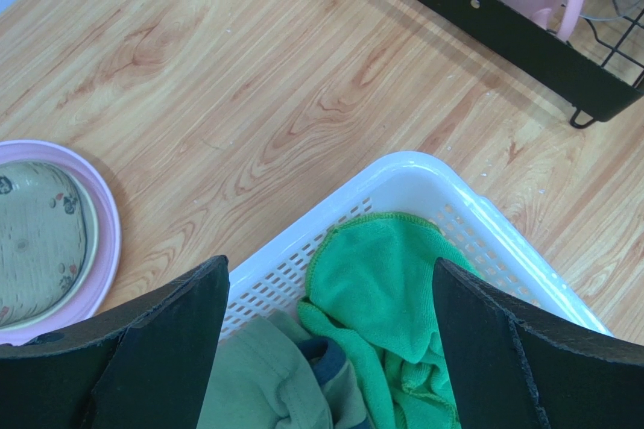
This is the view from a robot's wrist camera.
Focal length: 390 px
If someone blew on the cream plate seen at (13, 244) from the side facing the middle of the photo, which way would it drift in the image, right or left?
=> Left
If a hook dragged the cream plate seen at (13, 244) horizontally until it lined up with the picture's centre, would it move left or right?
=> Right
